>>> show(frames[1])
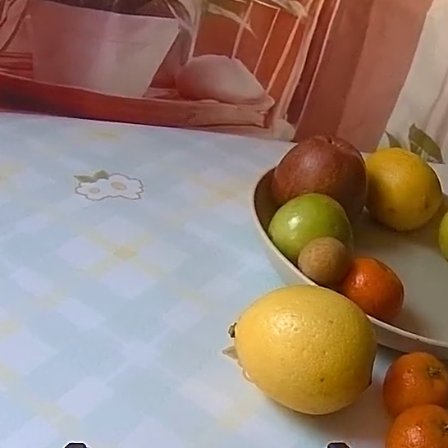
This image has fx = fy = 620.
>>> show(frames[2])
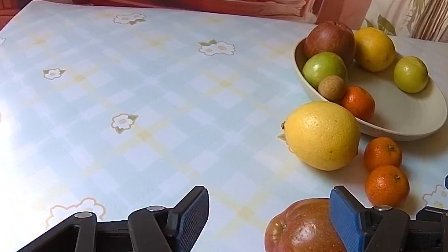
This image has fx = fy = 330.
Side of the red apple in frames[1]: right.
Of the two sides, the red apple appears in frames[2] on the right.
